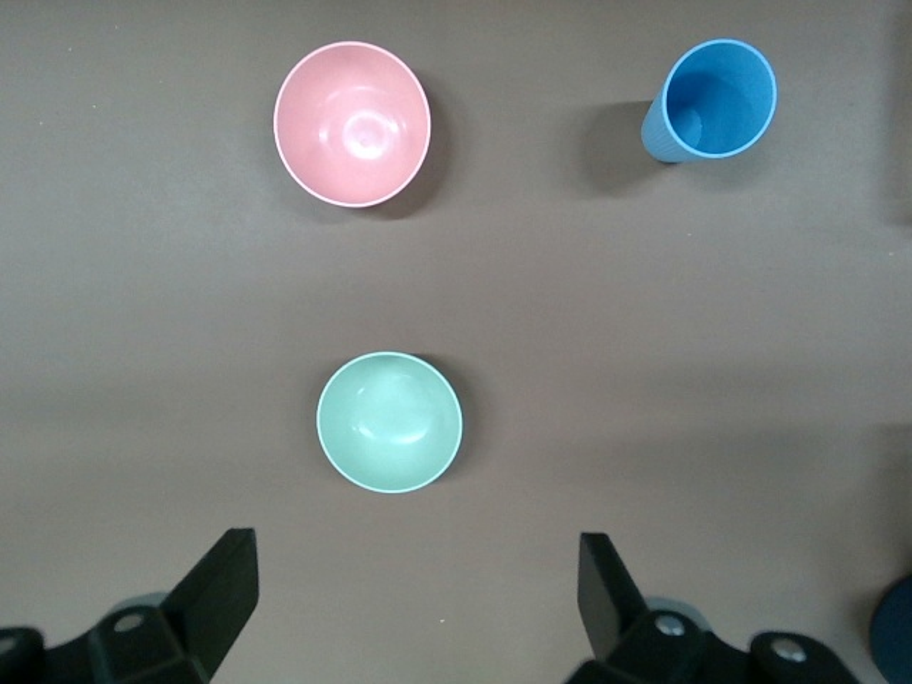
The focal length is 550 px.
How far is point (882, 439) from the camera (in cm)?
53.5
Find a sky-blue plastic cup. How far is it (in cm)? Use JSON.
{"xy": [714, 107], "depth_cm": 47.0}
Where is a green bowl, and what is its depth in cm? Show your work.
Pixel: (388, 409)
Edges: (317, 422), (462, 422)
Span in pixels = 462 − 317 = 145 px
True span ≈ 13.7 cm
Depth = focal length × true span / span in pixels = 550 × 13.7 / 145 = 52.0 cm
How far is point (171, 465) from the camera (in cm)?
57.6
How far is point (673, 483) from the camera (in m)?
0.55
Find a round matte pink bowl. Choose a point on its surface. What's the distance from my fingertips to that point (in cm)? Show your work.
Where the fingertips would meet: pixel (423, 545), depth ≈ 16.4 cm
Round matte pink bowl: pixel (352, 113), depth ≈ 50.5 cm
Forward = object depth − fingertip depth = 50.5 − 16.4 = 34.1 cm
Right of the fingertips ≈ -8.7 cm
Down from the fingertips ≈ -27.2 cm
Straight-line distance = √(forward² + right² + down²) = √(34.1² + (-8.7)² + (-27.2)²) = 44.5 cm
